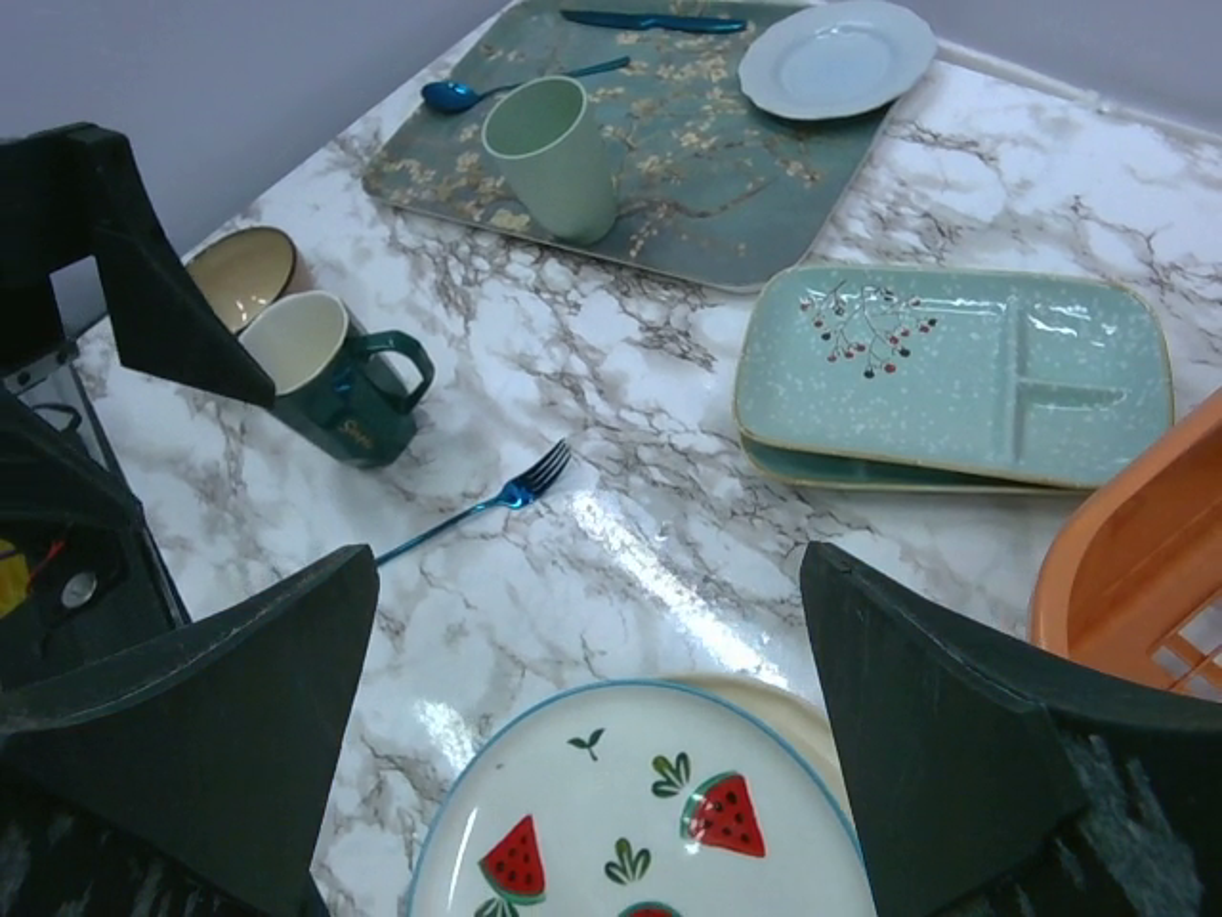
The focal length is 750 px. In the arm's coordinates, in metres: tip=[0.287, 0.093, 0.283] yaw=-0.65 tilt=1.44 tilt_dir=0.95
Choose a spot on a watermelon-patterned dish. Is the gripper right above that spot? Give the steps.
Watermelon-patterned dish: at (631, 797)
Going straight down, the gripper lands at: (730, 761)
Gap right in the image ≈ -0.046 m
Gap up in the image ≈ -0.011 m
Image right, in the arm's axes = (cos(yaw), sin(yaw)) = (cos(-0.65), sin(-0.65)) = (0.796, -0.605)
Image up, in the arm's axes = (-sin(yaw), cos(yaw)) = (0.605, 0.796)
Move = gap right × image right + gap up × image up = -0.046 × (0.796, -0.605) + (-0.011) × (0.605, 0.796) = (-0.043, 0.019) m
New position = tip + move = (0.287, 0.093) + (-0.043, 0.019) = (0.244, 0.112) m
Length of the move = √((-0.043)² + 0.019²) = 0.047 m
Lined up (within 0.02 m)? 0.047 ≥ 0.02, so no
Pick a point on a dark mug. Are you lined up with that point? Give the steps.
Dark mug: at (340, 396)
Going straight down, the gripper lands at: (730, 761)
Gap right in the image ≈ -0.221 m
Gap up in the image ≈ 0.225 m
Image right, in the arm's axes = (cos(yaw), sin(yaw)) = (cos(-0.65), sin(-0.65)) = (0.796, -0.605)
Image up, in the arm's axes = (-sin(yaw), cos(yaw)) = (0.605, 0.796)
Move = gap right × image right + gap up × image up = -0.221 × (0.796, -0.605) + 0.225 × (0.605, 0.796) = (-0.040, 0.313) m
New position = tip + move = (0.287, 0.093) + (-0.040, 0.313) = (0.247, 0.406) m
Length of the move = √((-0.040)² + 0.313²) = 0.316 m
Lined up (within 0.02 m)? 0.316 ≥ 0.02, so no
